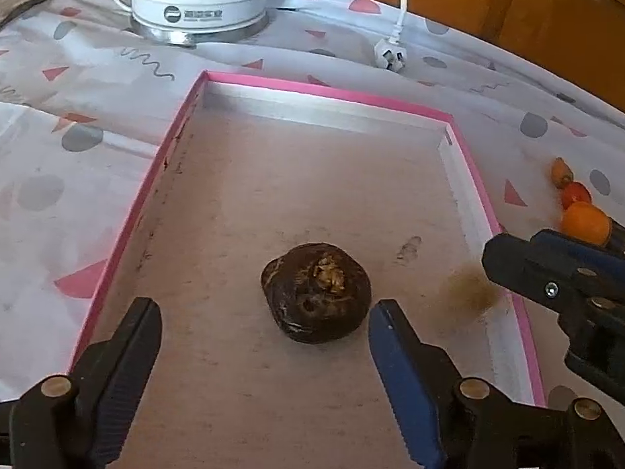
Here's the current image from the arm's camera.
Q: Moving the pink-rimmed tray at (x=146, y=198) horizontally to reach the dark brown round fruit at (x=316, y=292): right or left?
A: right
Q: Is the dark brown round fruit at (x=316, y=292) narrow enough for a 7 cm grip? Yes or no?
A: Yes.
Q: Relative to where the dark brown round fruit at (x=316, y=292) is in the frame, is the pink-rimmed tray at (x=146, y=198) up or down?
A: up
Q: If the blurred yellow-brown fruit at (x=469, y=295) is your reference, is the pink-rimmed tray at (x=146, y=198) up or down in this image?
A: up
